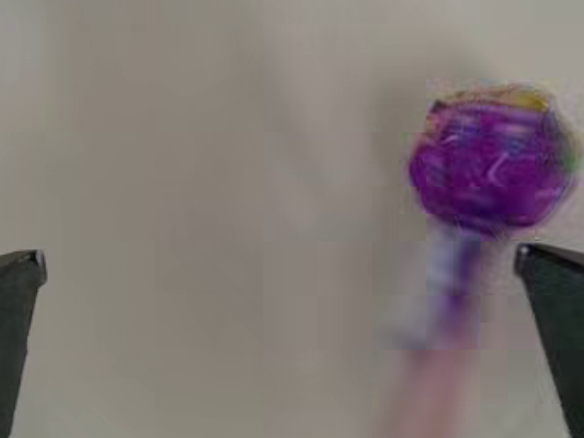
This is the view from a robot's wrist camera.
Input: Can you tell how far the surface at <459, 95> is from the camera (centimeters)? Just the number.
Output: 12.5
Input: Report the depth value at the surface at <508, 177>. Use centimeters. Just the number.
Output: 11.0
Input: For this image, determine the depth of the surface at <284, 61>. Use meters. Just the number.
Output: 0.145
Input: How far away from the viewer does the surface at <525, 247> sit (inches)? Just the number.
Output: 4.1
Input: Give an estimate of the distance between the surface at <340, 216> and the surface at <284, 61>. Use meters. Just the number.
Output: 0.037
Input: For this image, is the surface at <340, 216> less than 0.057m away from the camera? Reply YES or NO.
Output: NO
